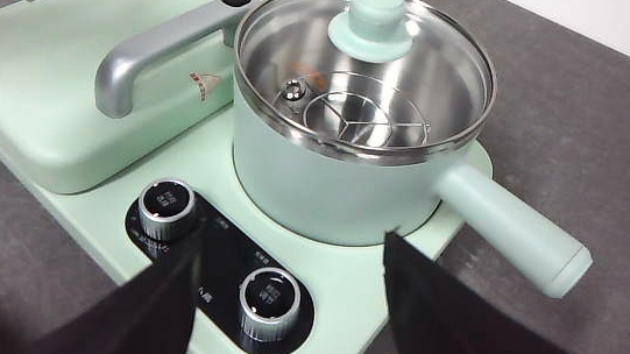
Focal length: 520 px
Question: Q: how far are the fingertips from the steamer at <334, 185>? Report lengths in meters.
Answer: 0.163

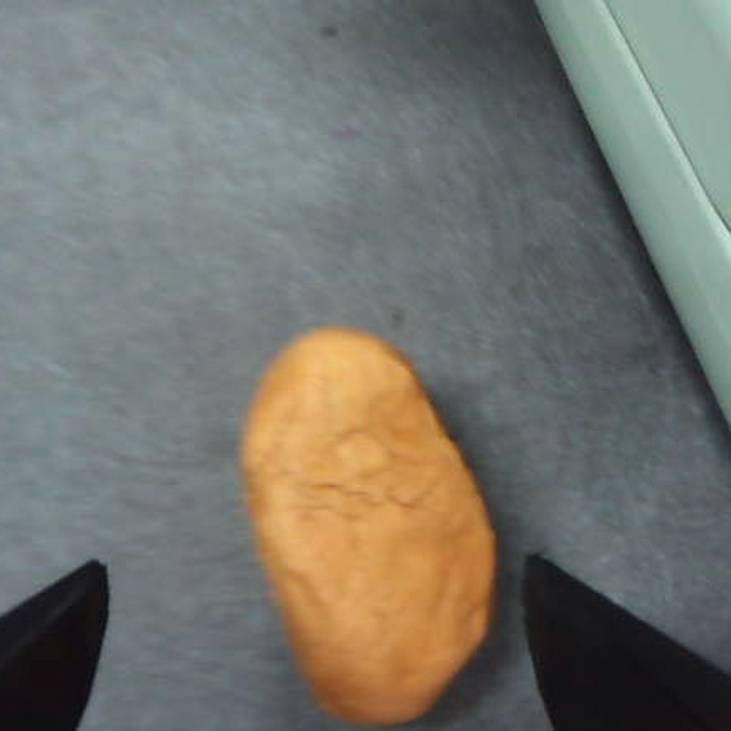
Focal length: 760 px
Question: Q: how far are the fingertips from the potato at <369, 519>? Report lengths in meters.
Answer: 0.039

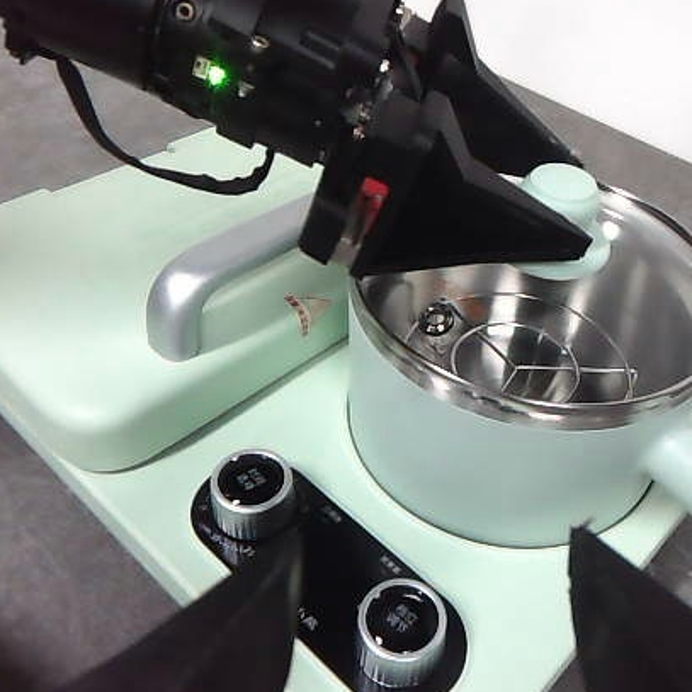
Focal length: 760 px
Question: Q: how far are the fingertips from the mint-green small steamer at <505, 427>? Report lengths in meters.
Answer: 0.153

